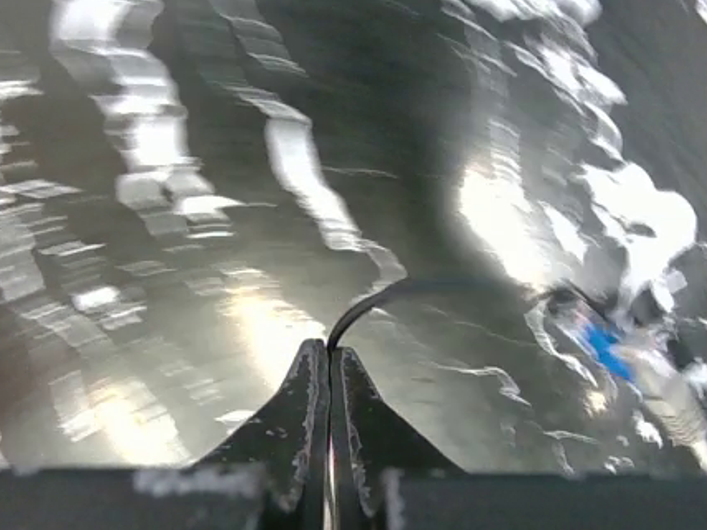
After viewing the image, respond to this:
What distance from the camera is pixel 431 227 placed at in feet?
0.717

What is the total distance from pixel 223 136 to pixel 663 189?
144 mm

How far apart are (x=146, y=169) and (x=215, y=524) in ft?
0.669

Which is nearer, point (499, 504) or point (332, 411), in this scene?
point (499, 504)

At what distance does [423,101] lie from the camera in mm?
208

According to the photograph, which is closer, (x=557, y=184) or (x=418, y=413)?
(x=557, y=184)

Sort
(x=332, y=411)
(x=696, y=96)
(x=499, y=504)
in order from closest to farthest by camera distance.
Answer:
(x=499, y=504) → (x=332, y=411) → (x=696, y=96)

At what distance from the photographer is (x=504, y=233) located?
21.7 centimetres

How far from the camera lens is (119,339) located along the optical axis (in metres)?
0.240

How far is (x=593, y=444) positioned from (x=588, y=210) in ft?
0.286

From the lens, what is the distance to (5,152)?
224 mm

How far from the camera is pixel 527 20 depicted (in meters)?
0.199

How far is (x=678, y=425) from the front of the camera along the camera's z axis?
23.1cm

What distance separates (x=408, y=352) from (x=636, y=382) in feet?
0.264

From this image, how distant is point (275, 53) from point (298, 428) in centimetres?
14.7

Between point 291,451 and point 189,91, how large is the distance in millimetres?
159

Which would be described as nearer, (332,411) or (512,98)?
(332,411)

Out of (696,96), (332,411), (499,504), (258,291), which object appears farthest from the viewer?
(258,291)

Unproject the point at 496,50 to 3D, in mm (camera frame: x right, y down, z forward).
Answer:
(44, -66, 202)

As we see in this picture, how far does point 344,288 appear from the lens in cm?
22.7

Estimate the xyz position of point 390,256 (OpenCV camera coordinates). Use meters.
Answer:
(0.013, -0.003, 0.223)

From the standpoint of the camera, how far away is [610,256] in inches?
8.52

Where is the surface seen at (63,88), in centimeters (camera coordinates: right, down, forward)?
(-9.8, -6.0, 21.6)
